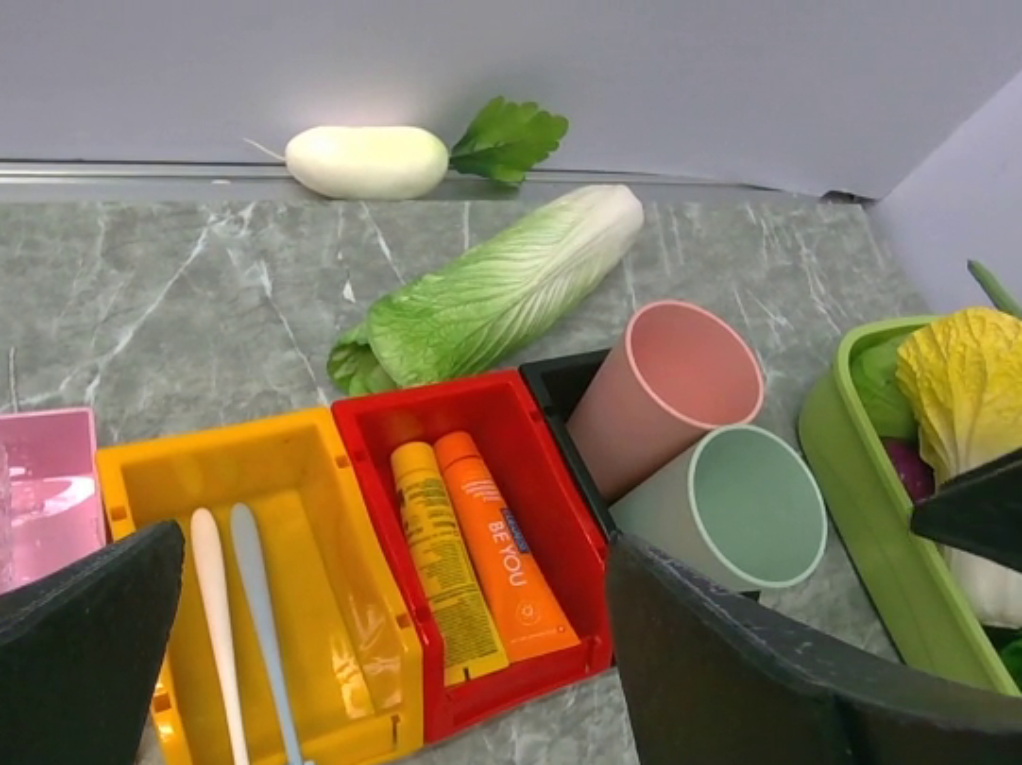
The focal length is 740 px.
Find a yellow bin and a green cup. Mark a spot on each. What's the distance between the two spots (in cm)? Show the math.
Yellow bin: pixel (350, 643), depth ≈ 41.8 cm
Green cup: pixel (735, 509), depth ≈ 42.6 cm
Difference in the image plane ≈ 23.4 cm
Depth difference = 42.6 - 41.8 = 0.8 cm
Distance = √(difference in the image plane² + depth difference²) = √(23.4² + 0.8²) = 23.4 cm
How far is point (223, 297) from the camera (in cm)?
50.6
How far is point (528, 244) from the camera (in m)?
0.503
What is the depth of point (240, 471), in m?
0.405
